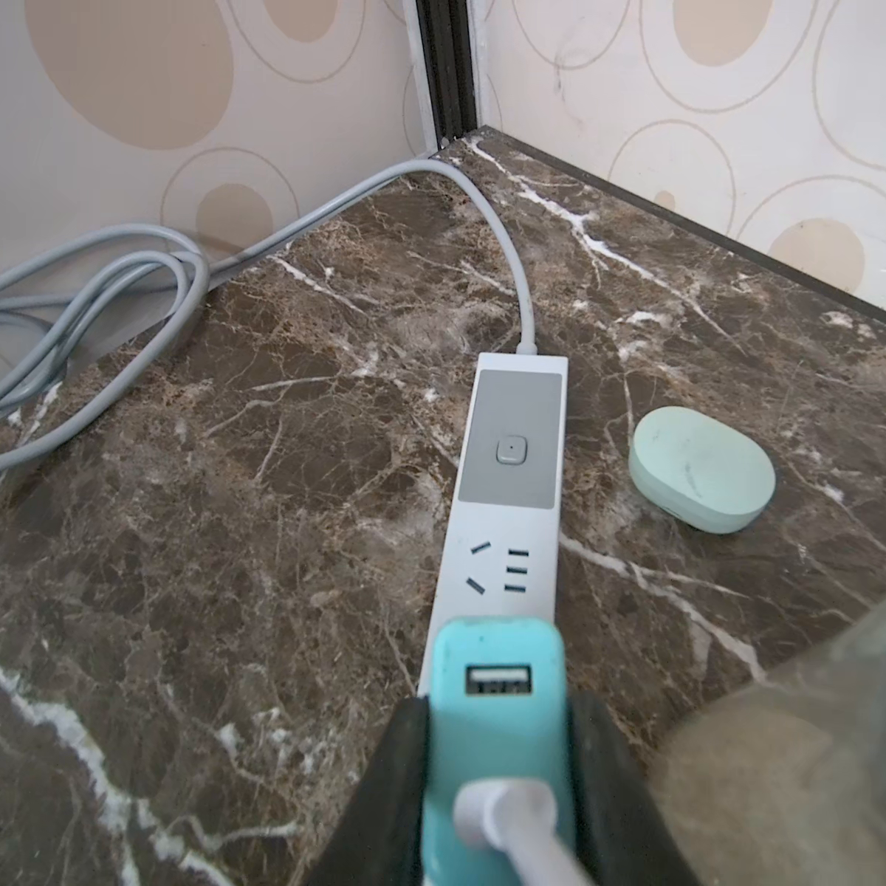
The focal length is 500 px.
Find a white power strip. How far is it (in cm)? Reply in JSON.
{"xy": [504, 518], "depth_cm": 19.2}
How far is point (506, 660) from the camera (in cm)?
9.1
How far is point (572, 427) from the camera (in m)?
0.251
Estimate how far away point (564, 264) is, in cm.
31.9
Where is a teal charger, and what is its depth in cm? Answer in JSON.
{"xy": [499, 659], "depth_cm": 9.2}
